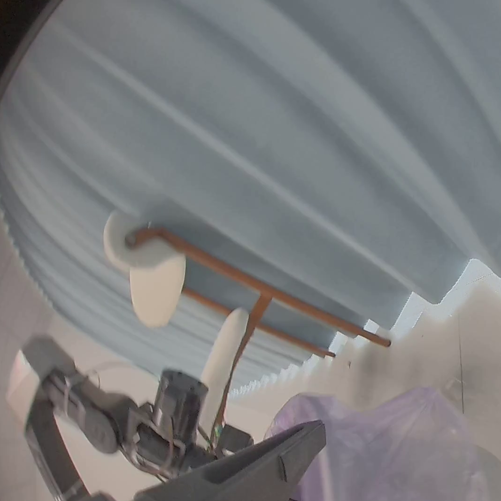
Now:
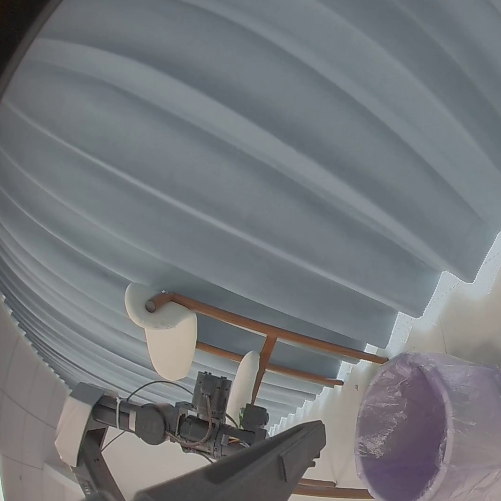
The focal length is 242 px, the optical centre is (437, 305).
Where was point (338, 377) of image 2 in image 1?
[330, 348]
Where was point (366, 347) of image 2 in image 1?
[367, 324]
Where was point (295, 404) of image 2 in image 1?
[279, 366]
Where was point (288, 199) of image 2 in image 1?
[315, 137]
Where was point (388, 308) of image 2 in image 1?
[401, 287]
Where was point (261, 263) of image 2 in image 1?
[268, 209]
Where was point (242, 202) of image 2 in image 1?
[259, 130]
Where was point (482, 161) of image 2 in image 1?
out of view
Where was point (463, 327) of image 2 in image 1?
[485, 326]
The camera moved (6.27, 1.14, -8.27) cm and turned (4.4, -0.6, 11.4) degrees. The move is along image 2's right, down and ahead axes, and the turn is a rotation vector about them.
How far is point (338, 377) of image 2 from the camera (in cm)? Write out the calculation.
Match in image 1: (330, 348)
Lens distortion: too large to triangulate
Depth by eye ≈ 103.3 cm
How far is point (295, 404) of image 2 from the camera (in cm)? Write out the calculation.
Match in image 1: (279, 366)
Lens distortion: too large to triangulate
Depth by eye ≈ 119.7 cm
